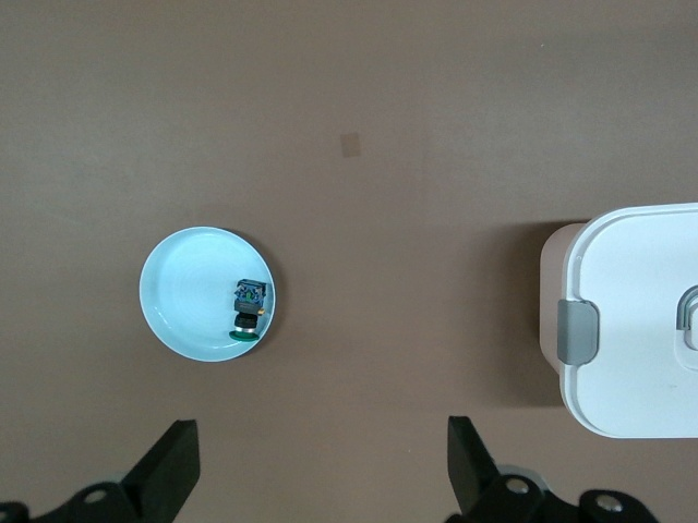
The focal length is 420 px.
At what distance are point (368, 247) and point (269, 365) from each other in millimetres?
215

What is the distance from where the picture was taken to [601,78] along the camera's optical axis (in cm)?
51.9

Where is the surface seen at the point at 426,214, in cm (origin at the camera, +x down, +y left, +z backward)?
(-6.8, -9.7, -55.2)

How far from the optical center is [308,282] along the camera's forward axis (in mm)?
572

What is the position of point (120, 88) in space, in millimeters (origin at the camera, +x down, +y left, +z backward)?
(-232, 303, -547)

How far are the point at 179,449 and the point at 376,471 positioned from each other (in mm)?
537

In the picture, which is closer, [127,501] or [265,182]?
[127,501]

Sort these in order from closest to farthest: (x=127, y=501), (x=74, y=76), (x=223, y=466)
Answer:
(x=127, y=501) → (x=74, y=76) → (x=223, y=466)

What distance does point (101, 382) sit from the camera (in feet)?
1.990

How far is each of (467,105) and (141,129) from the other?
42.4cm

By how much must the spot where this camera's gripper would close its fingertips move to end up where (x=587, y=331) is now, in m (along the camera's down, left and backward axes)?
(0.003, -0.243, -0.251)

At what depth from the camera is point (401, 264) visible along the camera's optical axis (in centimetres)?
56.3

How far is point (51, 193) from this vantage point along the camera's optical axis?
571 millimetres

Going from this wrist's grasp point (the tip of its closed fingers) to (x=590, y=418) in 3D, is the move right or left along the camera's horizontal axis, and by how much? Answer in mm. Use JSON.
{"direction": "right", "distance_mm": 253}

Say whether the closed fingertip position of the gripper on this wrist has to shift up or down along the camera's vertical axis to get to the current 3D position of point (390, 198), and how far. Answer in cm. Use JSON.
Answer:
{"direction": "up", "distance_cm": 15.0}

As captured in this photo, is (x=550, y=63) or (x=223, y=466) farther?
(x=223, y=466)

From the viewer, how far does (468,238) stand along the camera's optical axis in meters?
0.554

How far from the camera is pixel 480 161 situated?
1.770ft

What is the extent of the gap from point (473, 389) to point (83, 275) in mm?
566

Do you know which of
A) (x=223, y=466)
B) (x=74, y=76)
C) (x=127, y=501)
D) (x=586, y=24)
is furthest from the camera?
(x=223, y=466)

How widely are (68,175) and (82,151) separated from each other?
1.53 inches

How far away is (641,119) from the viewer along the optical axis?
52.3 cm

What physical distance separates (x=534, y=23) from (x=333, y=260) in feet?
1.270

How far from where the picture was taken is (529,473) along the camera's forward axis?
1.952 feet

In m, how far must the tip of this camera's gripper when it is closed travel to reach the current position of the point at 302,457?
0.497

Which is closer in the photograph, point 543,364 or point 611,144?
point 611,144

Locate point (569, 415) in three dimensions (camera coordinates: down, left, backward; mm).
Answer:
(207, -301, -581)
